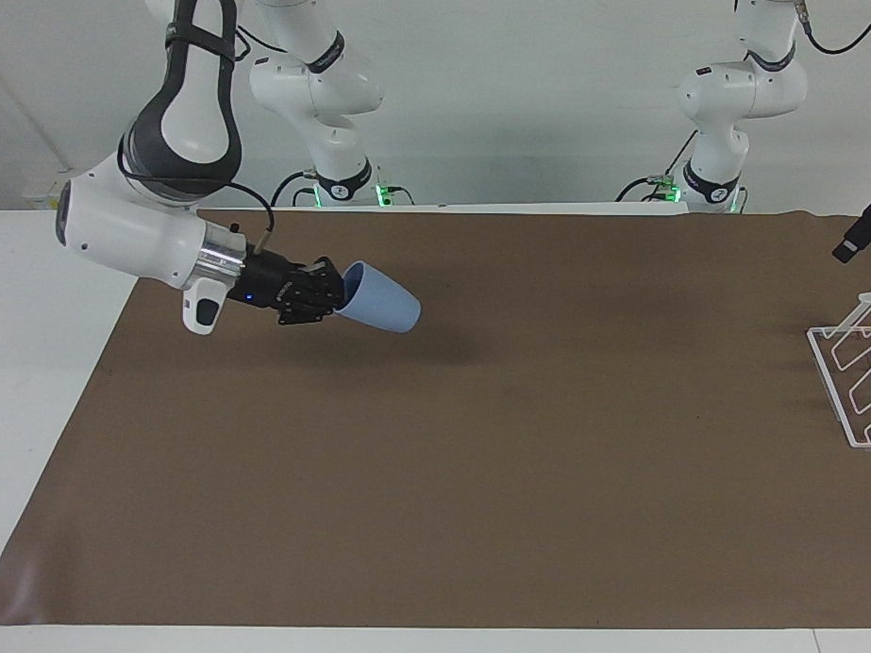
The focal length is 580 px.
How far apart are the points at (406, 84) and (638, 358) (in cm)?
112.1
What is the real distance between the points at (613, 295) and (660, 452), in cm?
32.2
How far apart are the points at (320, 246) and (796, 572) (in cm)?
101.3
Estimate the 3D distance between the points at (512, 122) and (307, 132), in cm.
77.3
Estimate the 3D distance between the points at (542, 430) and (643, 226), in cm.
52.1
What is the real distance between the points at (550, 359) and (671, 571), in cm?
39.2
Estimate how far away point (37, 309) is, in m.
1.071
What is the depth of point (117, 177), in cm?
63.1
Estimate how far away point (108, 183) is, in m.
0.621
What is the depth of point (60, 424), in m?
0.941
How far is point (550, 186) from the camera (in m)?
2.007
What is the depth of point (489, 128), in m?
1.802
